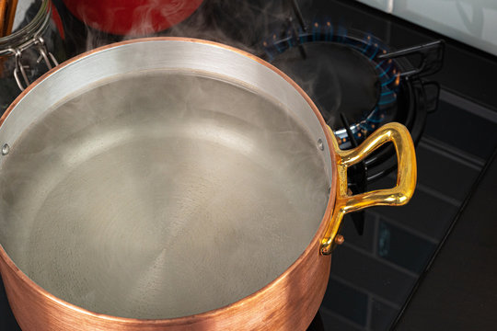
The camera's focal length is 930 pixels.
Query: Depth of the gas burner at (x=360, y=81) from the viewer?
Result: 34.5 in.
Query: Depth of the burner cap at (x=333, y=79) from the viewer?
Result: 34.6 in.
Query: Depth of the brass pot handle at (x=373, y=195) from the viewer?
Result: 27.4 in.
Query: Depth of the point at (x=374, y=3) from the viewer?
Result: 38.3 in.
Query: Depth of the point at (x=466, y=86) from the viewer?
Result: 35.9 in.
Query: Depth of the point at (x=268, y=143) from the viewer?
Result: 32.4 in.
